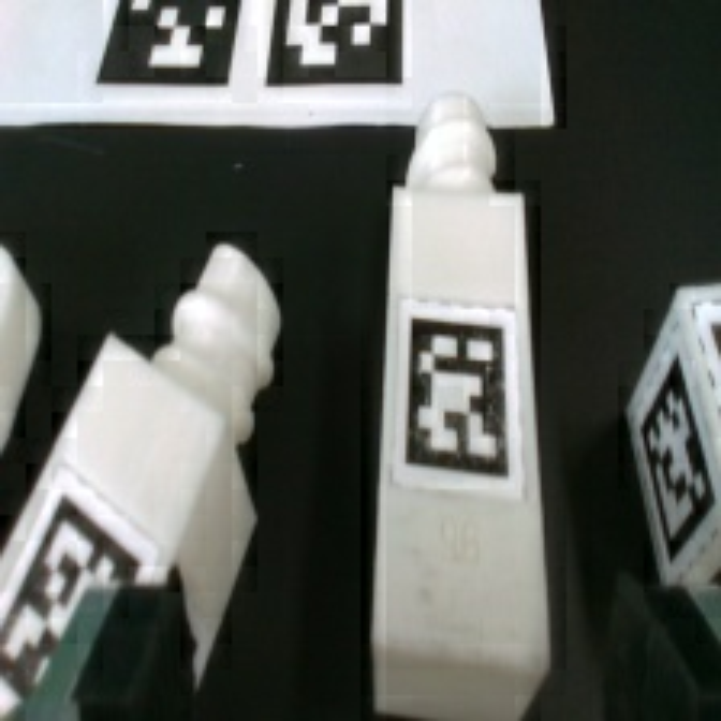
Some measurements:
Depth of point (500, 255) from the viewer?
Roughly 11.5 cm.
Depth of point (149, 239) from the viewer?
Roughly 15.9 cm.
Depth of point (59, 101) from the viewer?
Roughly 18.0 cm.
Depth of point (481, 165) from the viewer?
Roughly 13.3 cm.
